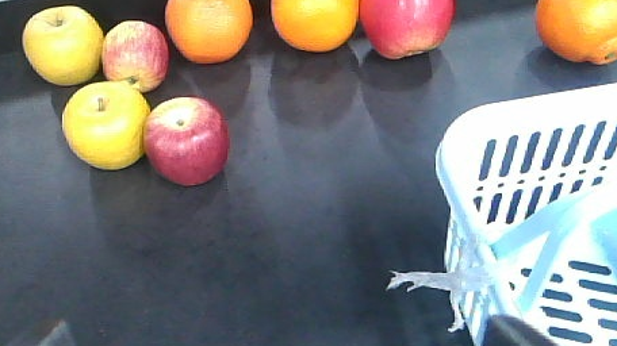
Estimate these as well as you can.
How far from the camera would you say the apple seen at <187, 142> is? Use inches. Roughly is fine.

approx. 23 in

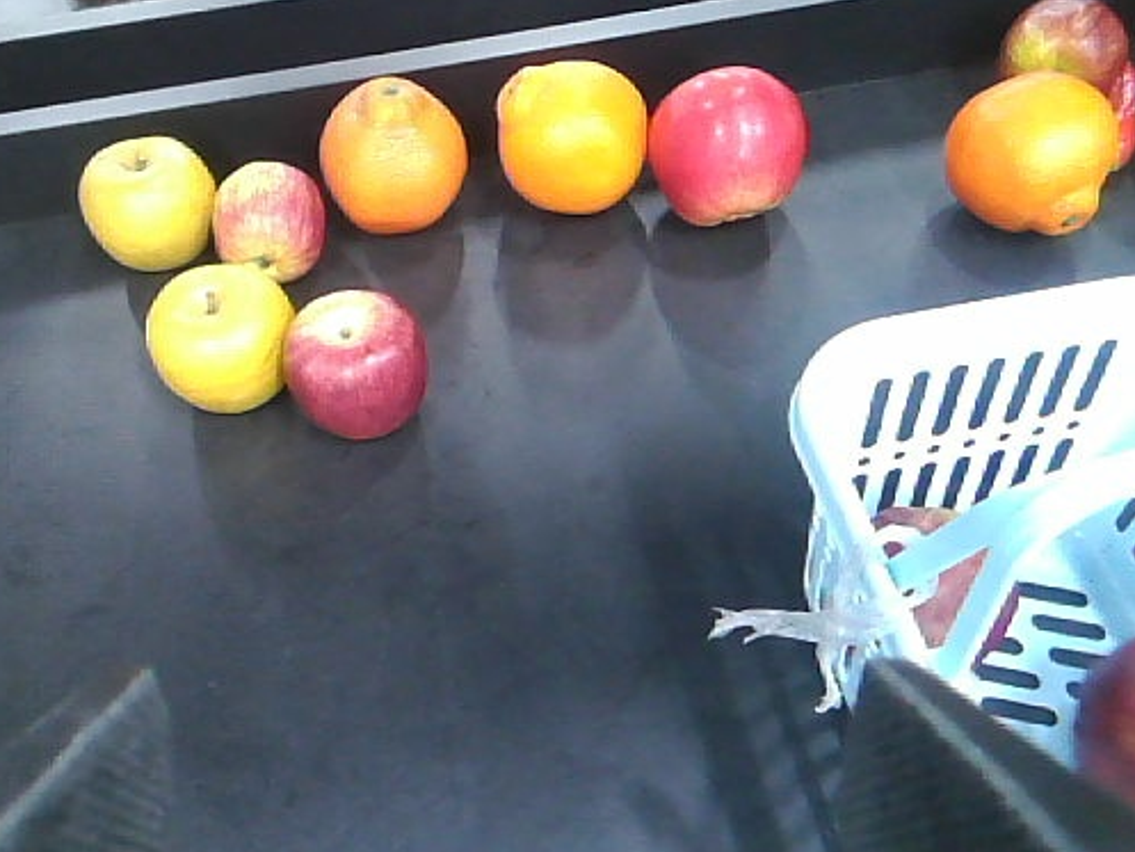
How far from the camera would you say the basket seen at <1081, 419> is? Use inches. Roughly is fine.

approx. 20 in

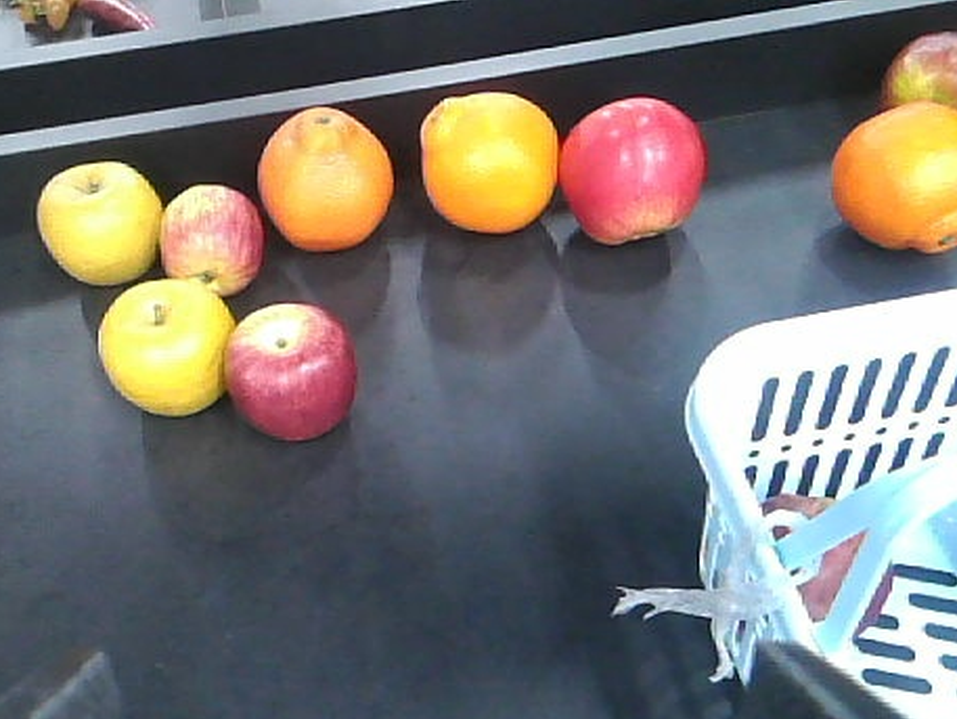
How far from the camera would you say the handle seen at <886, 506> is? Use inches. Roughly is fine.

approx. 13 in

